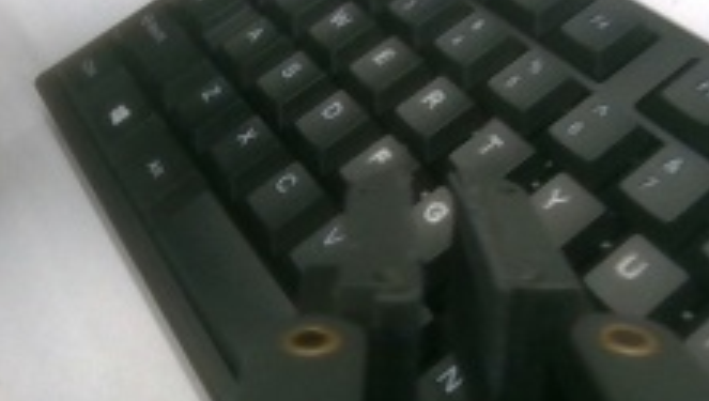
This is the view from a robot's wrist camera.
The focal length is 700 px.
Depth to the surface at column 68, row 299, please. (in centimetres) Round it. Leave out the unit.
17

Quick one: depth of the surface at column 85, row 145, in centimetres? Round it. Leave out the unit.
18

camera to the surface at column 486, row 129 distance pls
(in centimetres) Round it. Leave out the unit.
15

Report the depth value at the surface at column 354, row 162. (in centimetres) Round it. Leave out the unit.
15

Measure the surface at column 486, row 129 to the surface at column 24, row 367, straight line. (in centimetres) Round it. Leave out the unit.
12

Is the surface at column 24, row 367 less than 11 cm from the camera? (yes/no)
No

